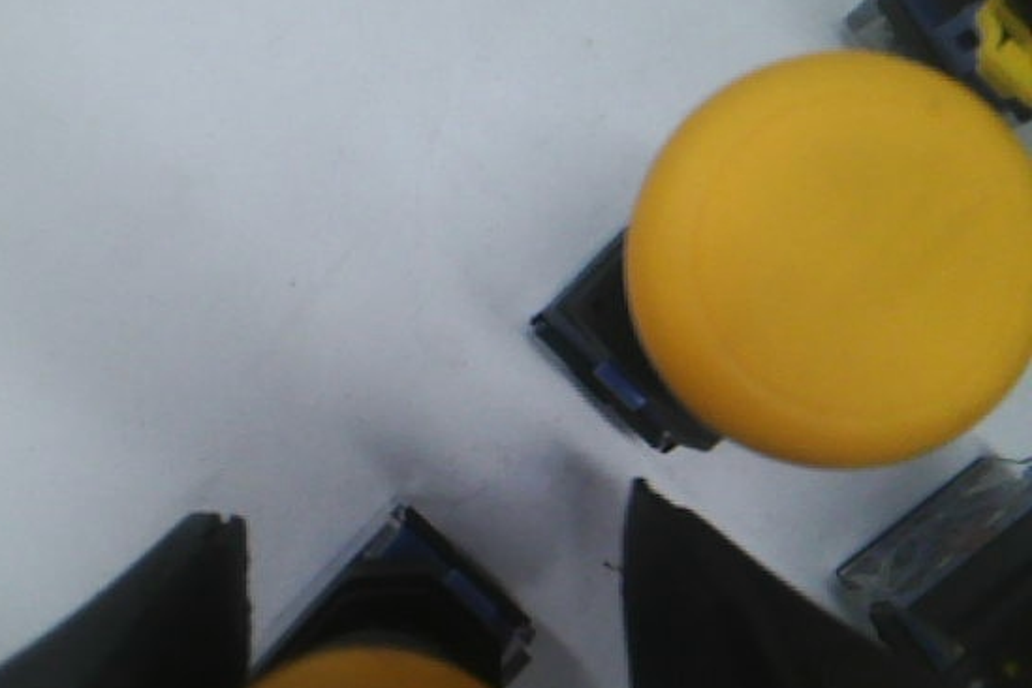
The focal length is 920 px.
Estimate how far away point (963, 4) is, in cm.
12.8
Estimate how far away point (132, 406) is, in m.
0.159
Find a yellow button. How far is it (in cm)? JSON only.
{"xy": [829, 235], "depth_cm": 8.2}
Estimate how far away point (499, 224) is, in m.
0.159
